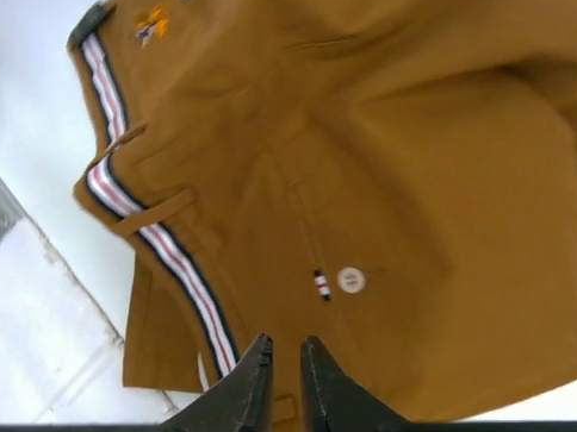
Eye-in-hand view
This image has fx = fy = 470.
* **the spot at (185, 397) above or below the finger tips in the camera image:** below
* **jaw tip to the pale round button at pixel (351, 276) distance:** 12.4 centimeters
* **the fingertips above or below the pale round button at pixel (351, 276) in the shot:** below
